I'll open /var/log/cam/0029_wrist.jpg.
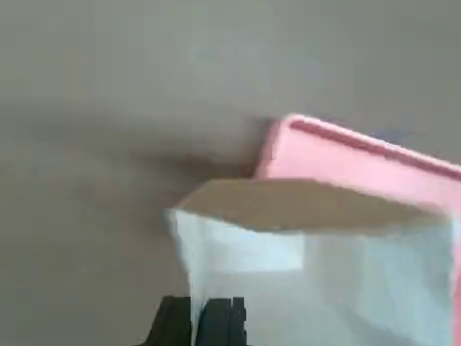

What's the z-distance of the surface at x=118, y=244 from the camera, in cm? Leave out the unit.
46.8
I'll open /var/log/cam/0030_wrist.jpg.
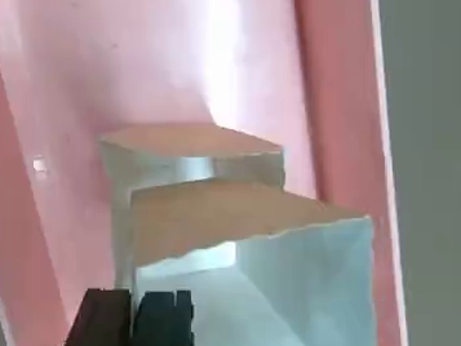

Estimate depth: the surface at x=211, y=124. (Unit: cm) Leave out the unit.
36.5
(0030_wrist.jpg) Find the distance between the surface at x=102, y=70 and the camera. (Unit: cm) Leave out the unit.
34.9
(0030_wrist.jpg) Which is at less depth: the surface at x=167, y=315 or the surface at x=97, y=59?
surface at x=167, y=315
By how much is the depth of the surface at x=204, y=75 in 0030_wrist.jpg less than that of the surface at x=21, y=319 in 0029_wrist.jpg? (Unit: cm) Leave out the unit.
11.7
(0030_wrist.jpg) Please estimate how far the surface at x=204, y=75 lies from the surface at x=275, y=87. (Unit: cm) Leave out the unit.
5.4
